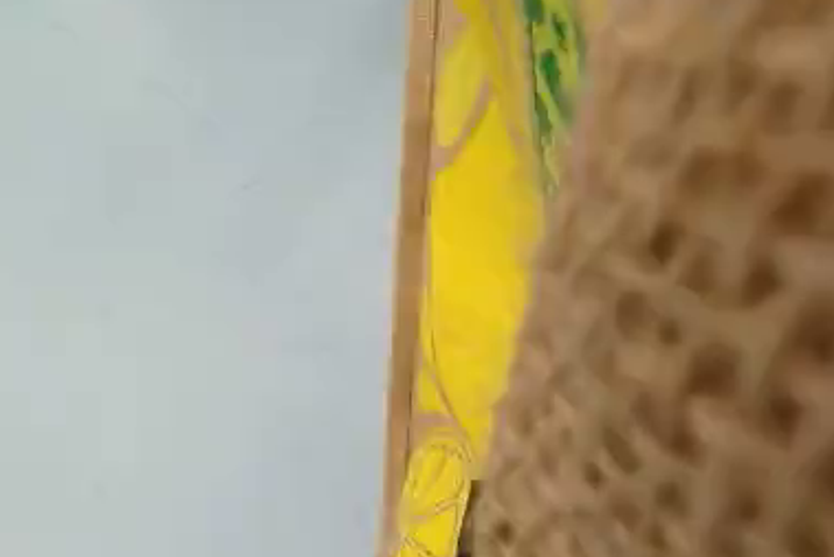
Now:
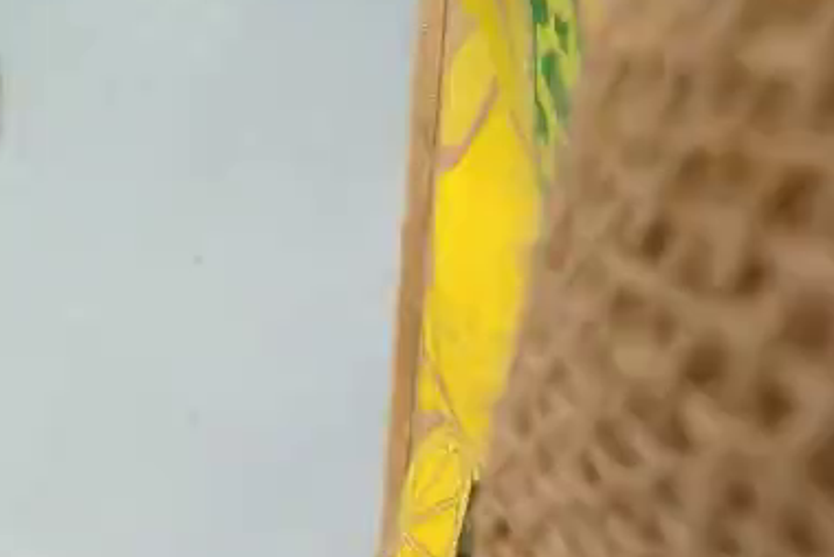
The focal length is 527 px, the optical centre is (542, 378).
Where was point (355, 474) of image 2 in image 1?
[288, 544]
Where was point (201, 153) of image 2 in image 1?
[113, 193]
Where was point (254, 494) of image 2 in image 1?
out of view
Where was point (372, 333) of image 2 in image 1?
[306, 385]
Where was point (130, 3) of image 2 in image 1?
[39, 38]
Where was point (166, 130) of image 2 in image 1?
[74, 171]
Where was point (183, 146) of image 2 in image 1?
[93, 187]
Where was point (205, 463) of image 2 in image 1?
[114, 540]
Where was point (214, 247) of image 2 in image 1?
[126, 295]
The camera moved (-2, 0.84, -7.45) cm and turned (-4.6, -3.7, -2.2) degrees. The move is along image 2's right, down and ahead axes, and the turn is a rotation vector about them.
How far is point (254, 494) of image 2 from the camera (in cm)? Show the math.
Match in image 1: out of view, so can't triangulate
Estimated depth ≈ 102.7 cm
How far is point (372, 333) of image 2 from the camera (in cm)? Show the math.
Match in image 1: (306, 385)
Lens distortion: small
Corrected for the turn = (306, 385) rotated by (4.6, 3.7, 2.2) degrees = (346, 335)
Shift in x = 346 - 372 = -26 px
Pixels from centre = 346 - 542 = -196 px
Depth = (focal length × move right - pixels from centre × move ahead) / shift = (527 × (-2) - (-196) × (-7.45)) / (-26) = (-1054 - 1460.2) / (-26) = -2514.2 / (-26) = 96.7 cm
